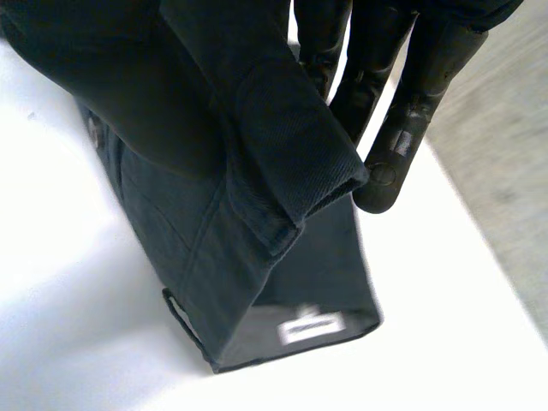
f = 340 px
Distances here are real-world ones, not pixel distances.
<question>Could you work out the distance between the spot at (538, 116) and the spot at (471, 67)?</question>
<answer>5.8 inches.</answer>
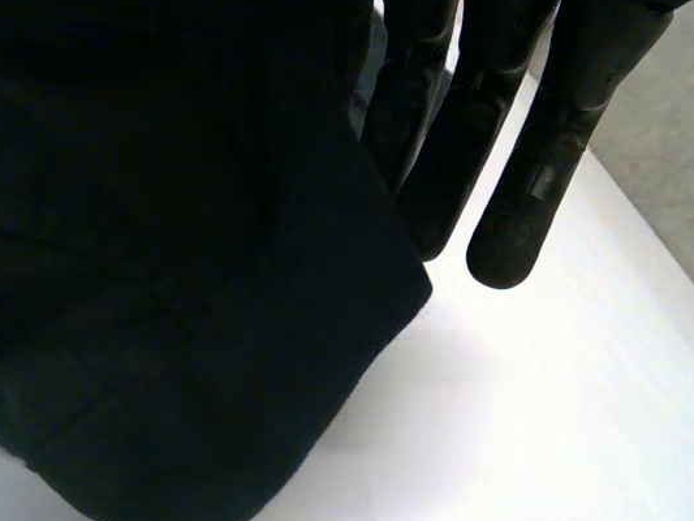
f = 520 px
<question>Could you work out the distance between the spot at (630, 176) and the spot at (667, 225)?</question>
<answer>3.4 inches.</answer>
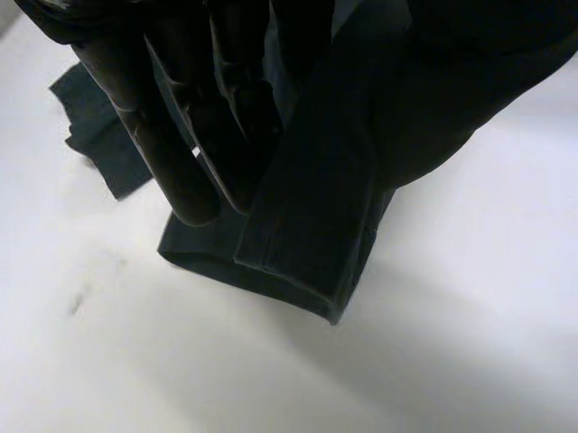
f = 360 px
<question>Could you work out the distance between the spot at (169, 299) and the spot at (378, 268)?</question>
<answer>6.0 inches.</answer>
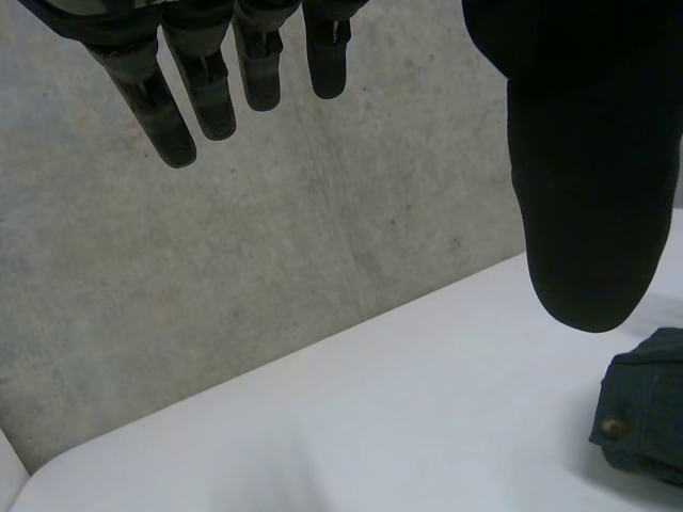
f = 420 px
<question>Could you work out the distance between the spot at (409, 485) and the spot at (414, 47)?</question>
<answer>25.8 inches.</answer>
